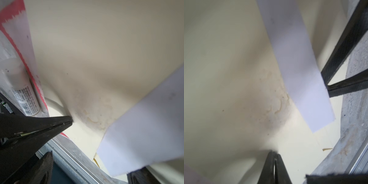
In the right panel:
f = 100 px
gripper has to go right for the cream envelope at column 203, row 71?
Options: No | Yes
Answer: No
